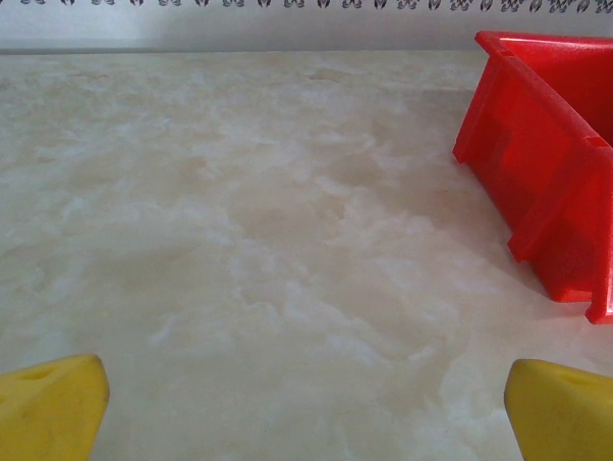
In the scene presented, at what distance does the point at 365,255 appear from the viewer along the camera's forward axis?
0.222 m

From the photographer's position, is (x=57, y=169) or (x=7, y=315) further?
(x=57, y=169)

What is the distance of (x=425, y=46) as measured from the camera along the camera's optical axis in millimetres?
448

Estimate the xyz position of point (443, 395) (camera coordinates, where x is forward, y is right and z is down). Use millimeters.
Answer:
(170, 58, 70)

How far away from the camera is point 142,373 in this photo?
167 mm

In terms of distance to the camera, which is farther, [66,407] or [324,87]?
[324,87]

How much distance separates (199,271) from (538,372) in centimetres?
16.1

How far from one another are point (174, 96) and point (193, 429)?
0.266 metres

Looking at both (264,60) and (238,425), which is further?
(264,60)

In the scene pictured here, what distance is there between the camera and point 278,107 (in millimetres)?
328

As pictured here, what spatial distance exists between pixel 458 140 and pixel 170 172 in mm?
201

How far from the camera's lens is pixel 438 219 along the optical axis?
24.7 centimetres

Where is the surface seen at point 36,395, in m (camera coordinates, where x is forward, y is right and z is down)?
(0.071, -0.049, 0.030)

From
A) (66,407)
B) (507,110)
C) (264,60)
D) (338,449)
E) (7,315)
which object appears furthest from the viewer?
(264,60)

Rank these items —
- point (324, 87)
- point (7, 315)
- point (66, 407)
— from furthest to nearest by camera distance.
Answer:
point (324, 87)
point (7, 315)
point (66, 407)

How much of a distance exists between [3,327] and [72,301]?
1.15 inches

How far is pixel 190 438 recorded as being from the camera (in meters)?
0.151

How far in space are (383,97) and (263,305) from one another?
23.7 cm

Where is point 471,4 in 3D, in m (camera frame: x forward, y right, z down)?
(0.427, 0.177, -0.241)

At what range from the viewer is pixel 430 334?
7.48 inches

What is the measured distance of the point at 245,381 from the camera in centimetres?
16.8

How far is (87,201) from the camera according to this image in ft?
0.778
